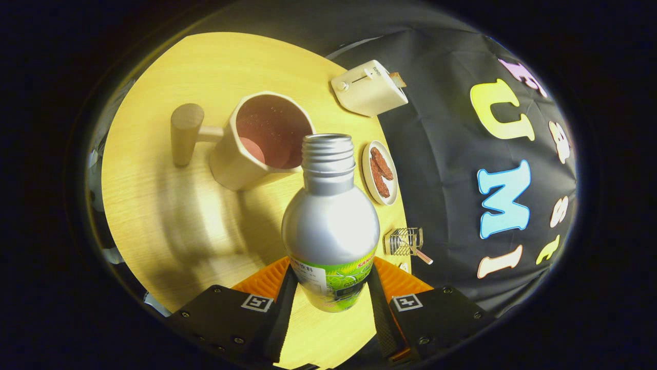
Query: What's the depth of the spot at x=196, y=175 in this frame?
Result: 148 mm
Query: How far off is the spot at x=418, y=76 from the spot at x=390, y=136?
Result: 365 mm
Query: Which is closer to the camera if you compare the spot at x=201, y=240 and the spot at x=262, y=226?
Result: the spot at x=201, y=240
Query: Quick one: depth of the spot at x=461, y=233?
Result: 502 mm
Query: In this picture, how far from the camera is the spot at x=418, y=76?
Result: 477 mm
